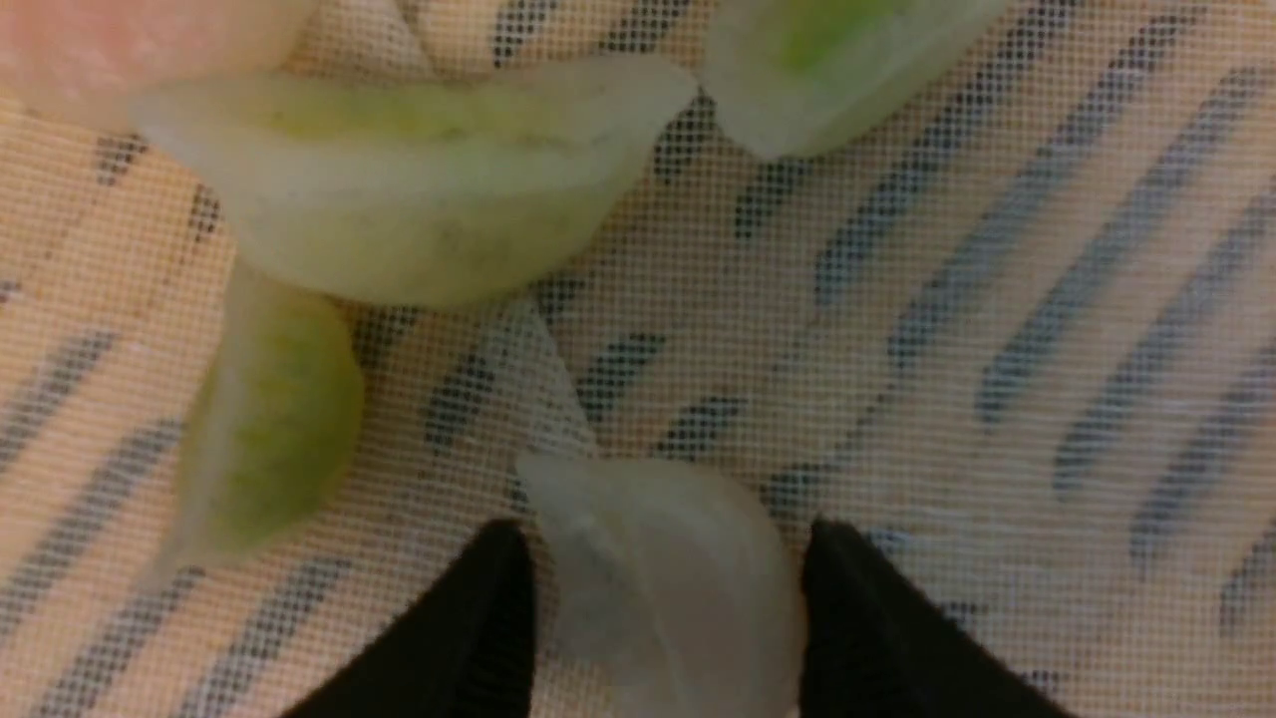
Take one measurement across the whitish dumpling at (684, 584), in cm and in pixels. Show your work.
True span ≈ 3.0 cm
Endpoints: (557, 584), (798, 584)
Apparent span = 798 − 557 = 241 px
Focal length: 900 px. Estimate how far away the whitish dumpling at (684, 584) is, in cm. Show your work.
Depth = focal length × true span / apparent span = 900 × 3.0 / 241 = 11.2 cm
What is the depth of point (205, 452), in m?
0.105
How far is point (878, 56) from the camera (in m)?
0.113
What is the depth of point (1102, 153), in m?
0.118
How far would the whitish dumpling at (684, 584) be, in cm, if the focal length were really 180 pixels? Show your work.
Depth = focal length × true span / apparent span = 180 × 3.0 / 241 = 2.2 cm
